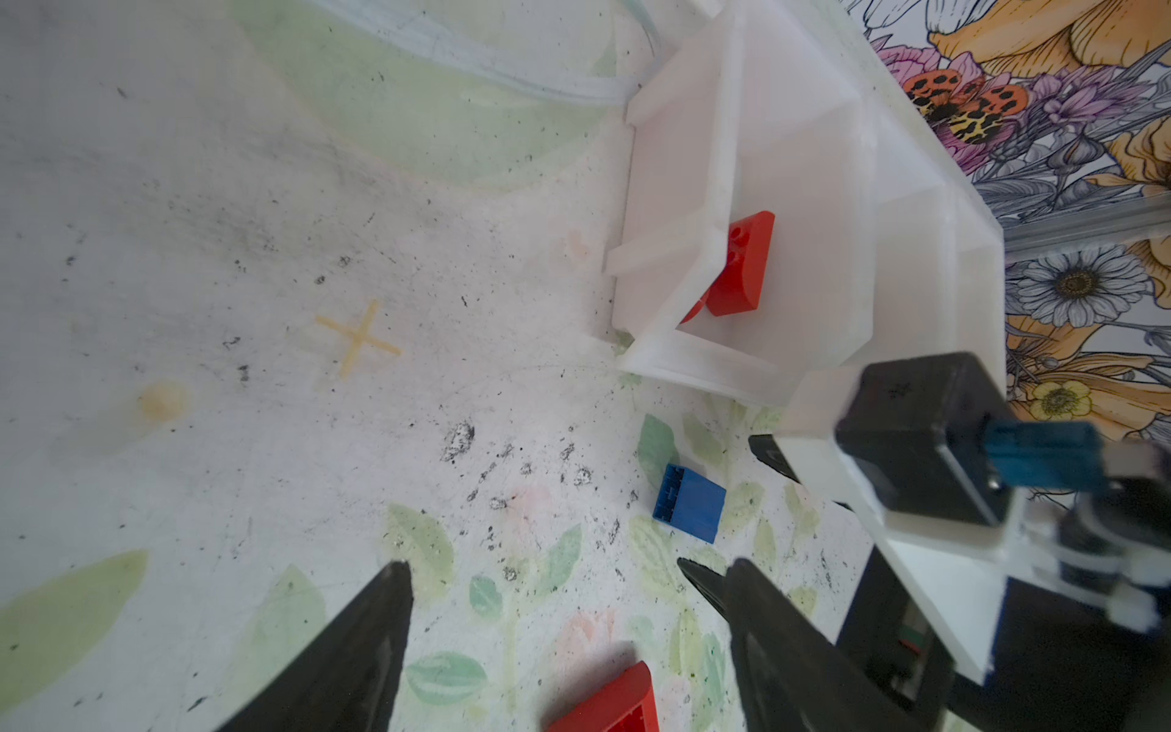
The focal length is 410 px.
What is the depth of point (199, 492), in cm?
13.7
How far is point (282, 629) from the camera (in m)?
0.146
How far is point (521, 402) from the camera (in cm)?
19.8
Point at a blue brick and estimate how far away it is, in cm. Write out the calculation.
Pixel: (690, 504)
Endpoints: (659, 492), (721, 513)
Size in the image = sqrt((721 - 659)^2 + (513 - 492)^2) = 65 px
Physical size: about 4.0 cm
Depth = focal length * physical size / size in the image = 410 * 4.0 / 65 = 25.2 cm
